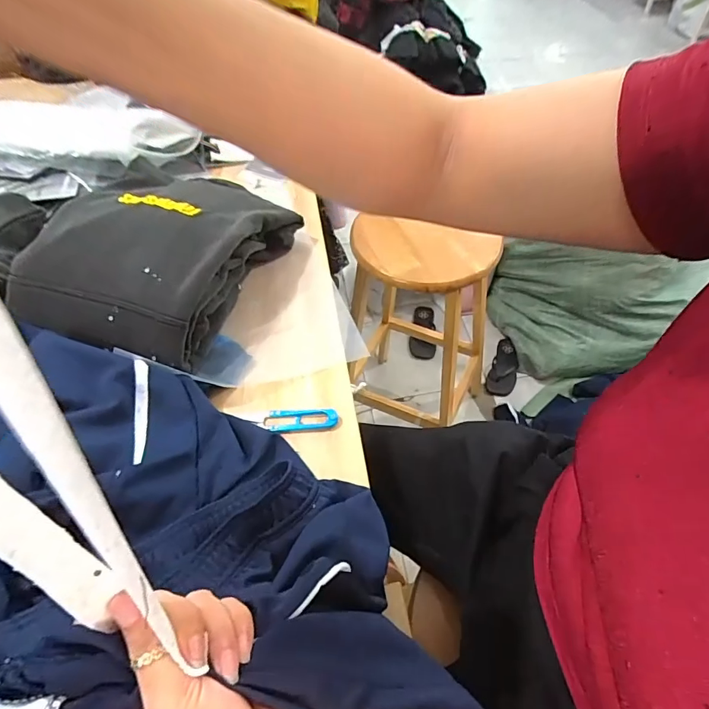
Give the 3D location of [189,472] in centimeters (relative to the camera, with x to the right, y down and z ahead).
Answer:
(-15.7, 11.5, 43.1)

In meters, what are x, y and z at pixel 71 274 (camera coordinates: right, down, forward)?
(-0.324, -0.090, 0.539)

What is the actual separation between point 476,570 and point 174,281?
17.29 inches

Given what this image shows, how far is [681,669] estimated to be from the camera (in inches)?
6.13

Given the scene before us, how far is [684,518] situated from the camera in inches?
6.79

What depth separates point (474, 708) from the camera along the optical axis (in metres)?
0.271

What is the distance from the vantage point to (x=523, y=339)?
146.3cm

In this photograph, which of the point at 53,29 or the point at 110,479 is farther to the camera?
the point at 110,479

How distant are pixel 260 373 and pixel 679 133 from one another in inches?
17.99

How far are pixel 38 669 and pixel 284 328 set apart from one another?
438mm

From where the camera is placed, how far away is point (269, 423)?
1.676 ft

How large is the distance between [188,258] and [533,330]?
3.929 ft

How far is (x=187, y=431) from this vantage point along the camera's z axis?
458mm

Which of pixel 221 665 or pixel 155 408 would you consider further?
pixel 155 408

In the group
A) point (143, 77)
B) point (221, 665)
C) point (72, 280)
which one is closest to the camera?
point (143, 77)

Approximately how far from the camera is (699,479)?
0.173 m

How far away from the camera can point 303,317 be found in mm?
603

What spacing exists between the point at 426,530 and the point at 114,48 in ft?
1.658

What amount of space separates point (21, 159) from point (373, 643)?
872 millimetres

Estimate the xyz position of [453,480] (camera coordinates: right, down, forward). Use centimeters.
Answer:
(11.8, 15.1, 51.2)

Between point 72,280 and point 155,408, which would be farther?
point 72,280

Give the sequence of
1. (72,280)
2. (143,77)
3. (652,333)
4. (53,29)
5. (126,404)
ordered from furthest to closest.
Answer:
(652,333) → (72,280) → (126,404) → (143,77) → (53,29)

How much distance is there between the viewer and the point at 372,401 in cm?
116.7
